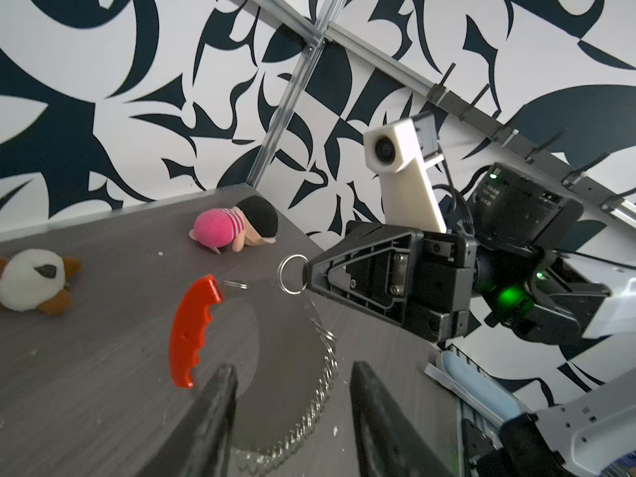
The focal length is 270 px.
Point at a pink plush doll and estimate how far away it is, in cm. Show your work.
Position in the image: (240, 226)
Opposite edges: (190, 237), (277, 216)
Span in pixels = √((277 - 190)² + (237 - 216)²) = 89 px
True span ≈ 18.5 cm
Depth = focal length × true span / span in pixels = 270 × 18.5 / 89 = 56.1 cm
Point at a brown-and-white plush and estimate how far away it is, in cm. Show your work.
Position in the image: (23, 283)
Opposite edges: (12, 309), (18, 253)
Span in pixels = √((18 - 12)² + (309 - 253)²) = 56 px
True span ≈ 6.3 cm
Depth = focal length × true span / span in pixels = 270 × 6.3 / 56 = 30.4 cm
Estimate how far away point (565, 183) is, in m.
0.525
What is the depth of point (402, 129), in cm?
18.7
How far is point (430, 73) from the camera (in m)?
0.620
